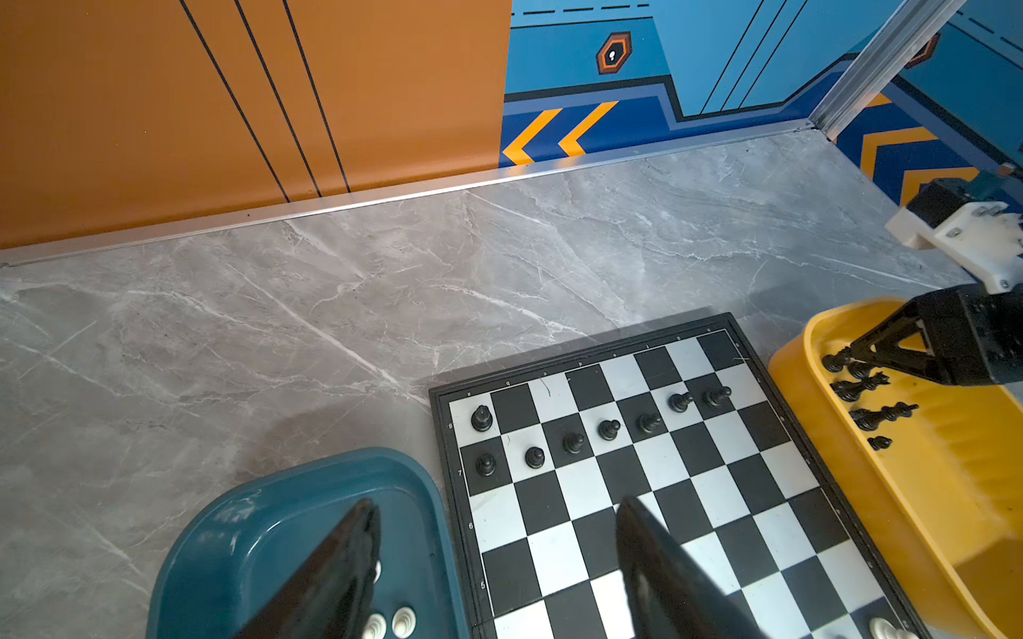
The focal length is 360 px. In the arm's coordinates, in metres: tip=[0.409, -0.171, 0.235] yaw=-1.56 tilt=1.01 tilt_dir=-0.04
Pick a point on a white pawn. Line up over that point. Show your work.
White pawn: at (399, 620)
Going straight down, the gripper lands at: (472, 536)
Error right in the picture ≈ -0.049 m
Error up in the picture ≈ -0.046 m
Picture right, in the arm's axes = (cos(yaw), sin(yaw)) = (cos(-1.56), sin(-1.56)) = (0.011, -1.000)
Picture up, in the arm's axes = (-sin(yaw), cos(yaw)) = (1.000, 0.011)
Move = error right × picture right + error up × picture up = -0.049 × (0.011, -1.000) + (-0.046) × (1.000, 0.011) = (-0.047, 0.048) m
Target = tip + move = (0.409, -0.171) + (-0.047, 0.048) = (0.362, -0.123) m
Length of the move = √((-0.047)² + 0.048²) = 0.067 m
Already lined up (within 0.02 m)? 0.067 ≥ 0.02, so no
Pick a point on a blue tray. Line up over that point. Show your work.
Blue tray: at (253, 535)
Going straight down, the gripper lands at: (472, 536)
Error right in the picture ≈ -0.159 m
Error up in the picture ≈ 0.002 m
Picture right, in the arm's axes = (cos(yaw), sin(yaw)) = (cos(-1.56), sin(-1.56)) = (0.011, -1.000)
Picture up, in the arm's axes = (-sin(yaw), cos(yaw)) = (1.000, 0.011)
Move = error right × picture right + error up × picture up = -0.159 × (0.011, -1.000) + 0.002 × (1.000, 0.011) = (0.000, 0.159) m
Target = tip + move = (0.409, -0.171) + (0.000, 0.159) = (0.409, -0.012) m
Length of the move = √(0.000² + 0.159²) = 0.159 m
Already lined up (within 0.02 m)? 0.159 ≥ 0.02, so no
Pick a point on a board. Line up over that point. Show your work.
Board: at (726, 471)
Going straight down, the gripper lands at: (472, 536)
Error right in the picture ≈ 0.210 m
Error up in the picture ≈ 0.043 m
Picture right, in the arm's axes = (cos(yaw), sin(yaw)) = (cos(-1.56), sin(-1.56)) = (0.011, -1.000)
Picture up, in the arm's axes = (-sin(yaw), cos(yaw)) = (1.000, 0.011)
Move = error right × picture right + error up × picture up = 0.210 × (0.011, -1.000) + 0.043 × (1.000, 0.011) = (0.045, -0.210) m
Target = tip + move = (0.409, -0.171) + (0.045, -0.210) = (0.454, -0.381) m
Length of the move = √(0.045² + (-0.210)²) = 0.215 m
Already lined up (within 0.02 m)? 0.215 ≥ 0.02, so no
